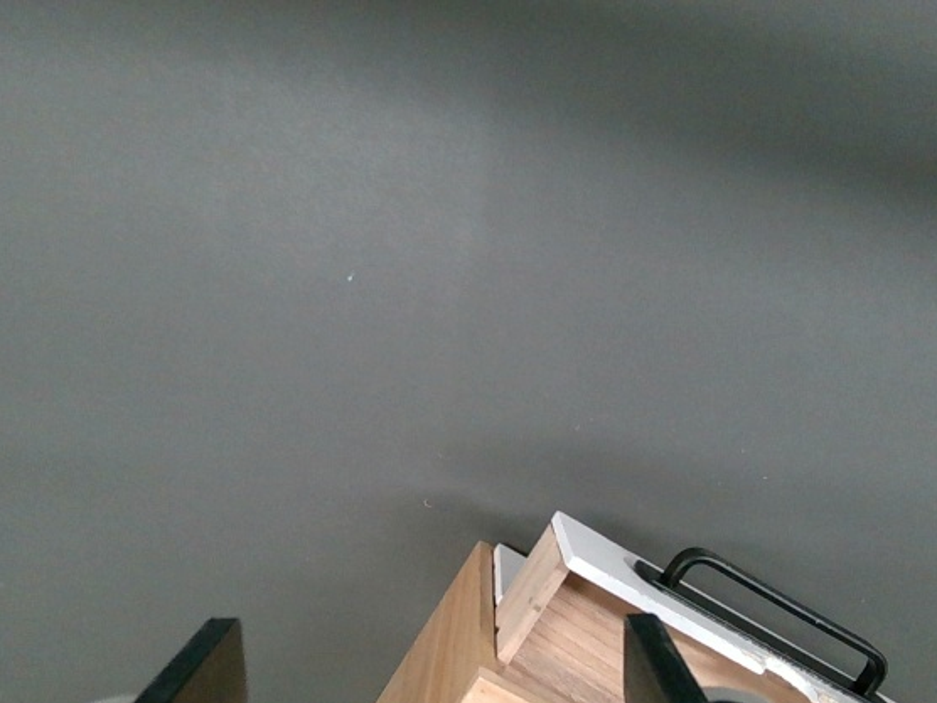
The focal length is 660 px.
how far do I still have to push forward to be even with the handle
roughly 250 mm
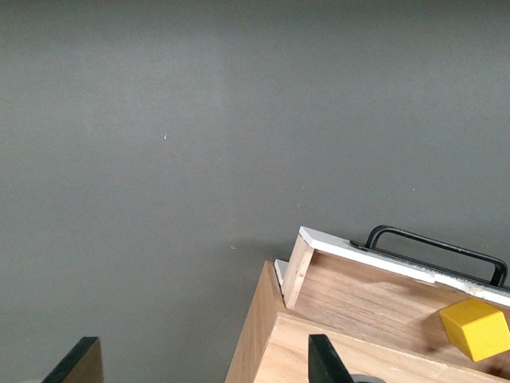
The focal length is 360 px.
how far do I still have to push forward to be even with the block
roughly 229 mm
